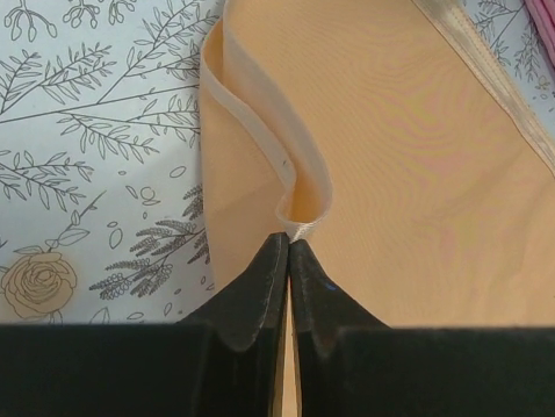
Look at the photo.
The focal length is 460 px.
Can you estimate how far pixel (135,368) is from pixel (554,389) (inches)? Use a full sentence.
The actual distance between pixel (554,389) and pixel (135,368) is close to 1.1 in.
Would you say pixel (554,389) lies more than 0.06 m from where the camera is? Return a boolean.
False
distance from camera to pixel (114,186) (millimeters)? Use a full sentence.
The distance from the camera to pixel (114,186) is 198 mm.
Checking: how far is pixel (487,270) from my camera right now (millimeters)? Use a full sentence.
Pixel (487,270) sits 293 mm from the camera.
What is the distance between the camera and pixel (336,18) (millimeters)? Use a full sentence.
The camera is separated from pixel (336,18) by 235 mm.
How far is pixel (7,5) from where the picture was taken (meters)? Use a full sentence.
The z-distance from the camera to pixel (7,5) is 0.176 m.
